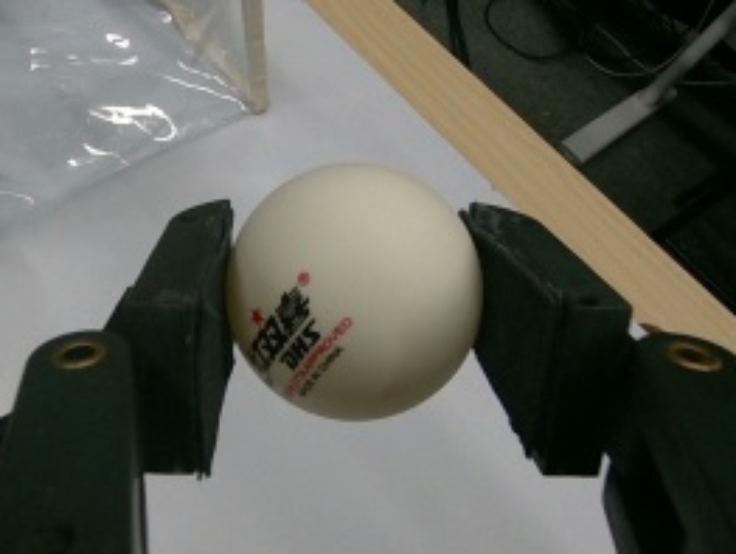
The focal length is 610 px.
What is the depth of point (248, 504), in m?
0.26
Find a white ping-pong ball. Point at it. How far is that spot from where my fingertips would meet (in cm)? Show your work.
Where the fingertips would meet: pixel (348, 251), depth ≈ 11.2 cm
White ping-pong ball: pixel (352, 274), depth ≈ 7.6 cm
Forward = object depth - fingertip depth = 7.6 - 11.2 = -3.6 cm
Right of the fingertips ≈ -0.2 cm
Down from the fingertips ≈ 0.1 cm
Total distance = √(forward² + right² + down²) = √((-3.6)² + (-0.2)² + 0.1²) = 3.6 cm
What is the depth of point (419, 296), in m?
0.08
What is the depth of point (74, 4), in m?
0.40
